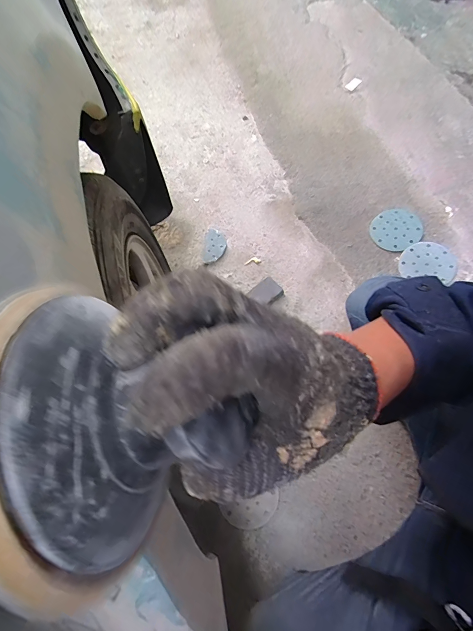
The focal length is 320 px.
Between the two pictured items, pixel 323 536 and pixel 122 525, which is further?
pixel 323 536

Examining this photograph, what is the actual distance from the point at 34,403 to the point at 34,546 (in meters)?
0.04

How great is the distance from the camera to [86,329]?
144mm

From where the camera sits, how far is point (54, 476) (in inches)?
4.37

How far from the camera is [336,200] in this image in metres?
1.11

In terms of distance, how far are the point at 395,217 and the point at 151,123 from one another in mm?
1103

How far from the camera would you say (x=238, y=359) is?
11.2cm

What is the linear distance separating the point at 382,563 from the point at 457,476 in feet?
0.81

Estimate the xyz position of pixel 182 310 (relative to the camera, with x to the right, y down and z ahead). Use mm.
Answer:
(-23, -2, 139)

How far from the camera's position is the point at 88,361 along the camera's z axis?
0.444ft

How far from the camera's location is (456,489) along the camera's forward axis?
0.34 meters

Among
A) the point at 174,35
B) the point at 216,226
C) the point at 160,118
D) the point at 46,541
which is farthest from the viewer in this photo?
the point at 174,35

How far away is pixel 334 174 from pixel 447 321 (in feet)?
3.43

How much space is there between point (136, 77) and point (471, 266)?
66.96 inches

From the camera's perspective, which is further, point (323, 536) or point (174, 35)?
point (174, 35)

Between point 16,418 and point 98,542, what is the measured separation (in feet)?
0.20

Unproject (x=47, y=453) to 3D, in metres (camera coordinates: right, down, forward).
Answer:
(-0.065, 0.048, 0.111)

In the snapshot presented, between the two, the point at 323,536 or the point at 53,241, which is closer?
the point at 53,241

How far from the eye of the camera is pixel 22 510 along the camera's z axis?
103 mm

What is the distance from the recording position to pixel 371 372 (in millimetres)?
188

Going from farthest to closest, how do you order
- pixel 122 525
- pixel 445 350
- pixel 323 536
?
pixel 323 536, pixel 445 350, pixel 122 525

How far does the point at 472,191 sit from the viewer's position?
3.336 feet

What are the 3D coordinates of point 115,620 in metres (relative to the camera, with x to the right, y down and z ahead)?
(-0.075, 0.191, 0.200)
